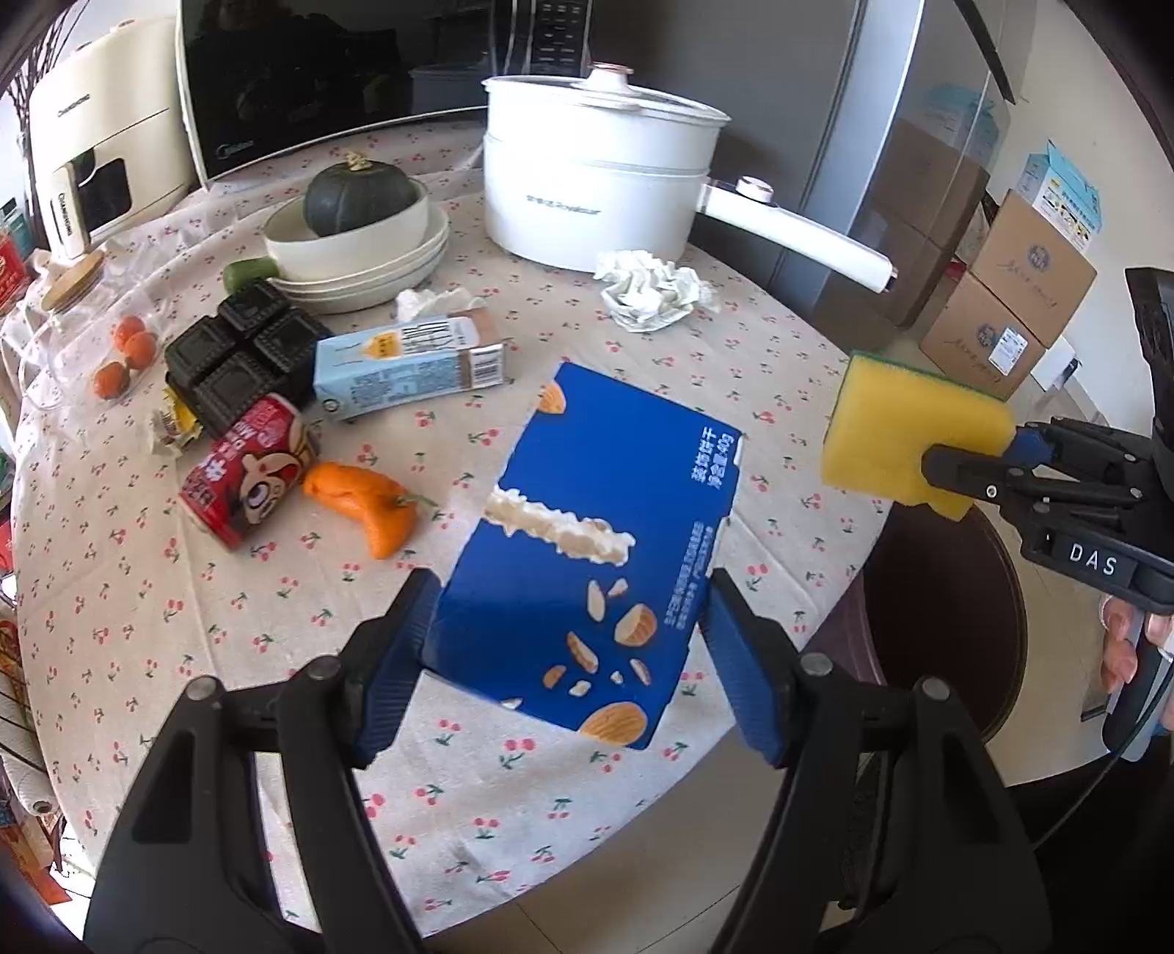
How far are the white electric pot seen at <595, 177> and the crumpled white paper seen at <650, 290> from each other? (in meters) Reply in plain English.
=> The estimated distance from the crumpled white paper seen at <650, 290> to the white electric pot seen at <595, 177> is 0.107 m.
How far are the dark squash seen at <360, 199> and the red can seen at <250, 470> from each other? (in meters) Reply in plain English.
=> The estimated distance from the red can seen at <250, 470> to the dark squash seen at <360, 199> is 0.233 m.
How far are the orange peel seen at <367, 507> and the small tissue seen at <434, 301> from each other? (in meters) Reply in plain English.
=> The estimated distance from the small tissue seen at <434, 301> to the orange peel seen at <367, 507> is 0.161 m.
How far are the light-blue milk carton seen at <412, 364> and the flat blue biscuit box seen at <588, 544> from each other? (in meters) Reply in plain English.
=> The estimated distance from the flat blue biscuit box seen at <588, 544> to the light-blue milk carton seen at <412, 364> is 0.193 m.
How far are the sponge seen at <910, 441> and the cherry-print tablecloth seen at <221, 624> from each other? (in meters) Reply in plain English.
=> The estimated distance from the cherry-print tablecloth seen at <221, 624> to the sponge seen at <910, 441> is 0.353 m.
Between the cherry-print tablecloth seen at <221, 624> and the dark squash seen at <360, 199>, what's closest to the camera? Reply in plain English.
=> In this photo, of the cherry-print tablecloth seen at <221, 624> and the dark squash seen at <360, 199>, the one closer to the camera is the cherry-print tablecloth.
